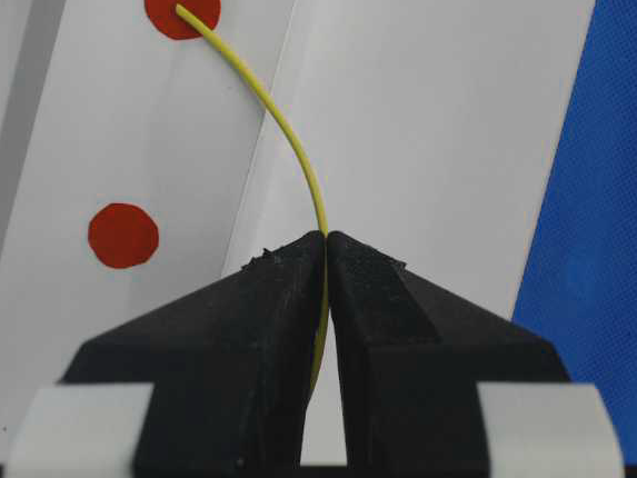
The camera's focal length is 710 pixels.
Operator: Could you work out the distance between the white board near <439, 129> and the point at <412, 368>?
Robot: My estimate is 13.5 cm.
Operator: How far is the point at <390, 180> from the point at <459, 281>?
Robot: Just about 3.6 cm.
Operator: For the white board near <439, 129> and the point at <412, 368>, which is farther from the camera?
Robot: The white board near <439, 129> is deeper.
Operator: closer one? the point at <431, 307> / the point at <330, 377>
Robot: The nearer one is the point at <431, 307>.
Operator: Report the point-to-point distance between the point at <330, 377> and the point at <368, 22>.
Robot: 10.1 cm
